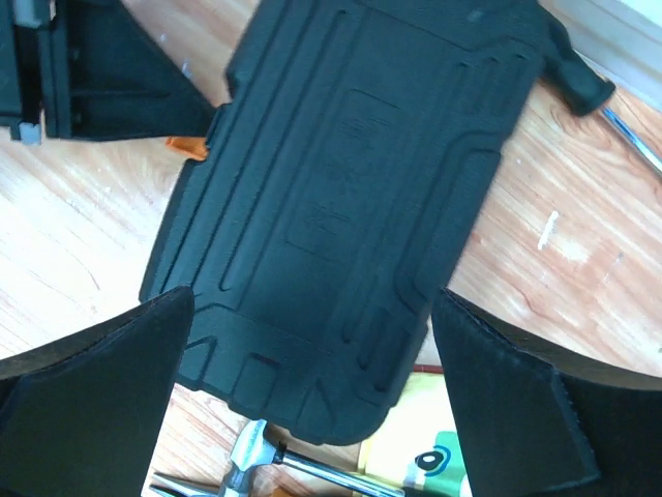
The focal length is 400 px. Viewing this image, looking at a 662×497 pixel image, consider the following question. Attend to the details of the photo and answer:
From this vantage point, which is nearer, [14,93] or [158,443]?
[14,93]

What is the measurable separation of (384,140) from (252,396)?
0.13 meters

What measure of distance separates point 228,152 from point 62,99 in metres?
0.07

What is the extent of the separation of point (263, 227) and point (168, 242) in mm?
44

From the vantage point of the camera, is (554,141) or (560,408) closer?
(560,408)

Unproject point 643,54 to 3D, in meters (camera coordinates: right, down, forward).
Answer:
(0.181, -0.110, 0.228)

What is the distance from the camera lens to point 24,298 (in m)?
0.25

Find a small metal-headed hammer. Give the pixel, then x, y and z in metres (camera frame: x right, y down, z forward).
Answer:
(243, 458), at (-0.050, 0.126, 0.236)

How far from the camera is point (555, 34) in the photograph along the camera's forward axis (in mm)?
227

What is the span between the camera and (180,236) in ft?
0.60

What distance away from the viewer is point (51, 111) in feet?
0.57

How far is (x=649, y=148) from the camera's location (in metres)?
0.26

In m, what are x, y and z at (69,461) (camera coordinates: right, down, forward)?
(-0.052, 0.043, 0.080)

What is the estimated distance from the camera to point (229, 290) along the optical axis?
0.608 feet

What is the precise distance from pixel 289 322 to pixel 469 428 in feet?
0.31

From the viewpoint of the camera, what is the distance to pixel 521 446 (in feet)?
0.27

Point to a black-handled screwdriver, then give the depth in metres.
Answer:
[579, 83], 0.234 metres

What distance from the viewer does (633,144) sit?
0.26m

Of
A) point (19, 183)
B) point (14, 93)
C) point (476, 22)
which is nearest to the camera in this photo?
point (14, 93)
